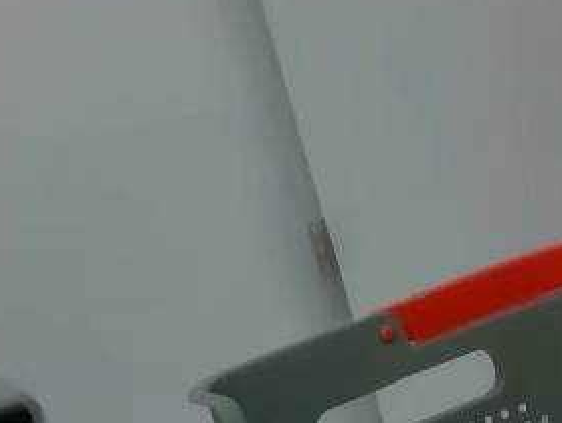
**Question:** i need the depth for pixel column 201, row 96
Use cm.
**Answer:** Approx. 92.0 cm.

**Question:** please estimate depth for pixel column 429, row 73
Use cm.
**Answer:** Approx. 78.9 cm.

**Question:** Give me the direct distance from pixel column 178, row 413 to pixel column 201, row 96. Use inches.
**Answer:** Approx. 9.4 in.

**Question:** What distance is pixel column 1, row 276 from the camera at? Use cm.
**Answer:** Approx. 85.5 cm.

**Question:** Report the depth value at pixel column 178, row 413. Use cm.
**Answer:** Approx. 90.3 cm.

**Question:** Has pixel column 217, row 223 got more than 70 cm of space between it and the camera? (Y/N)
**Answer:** Y.

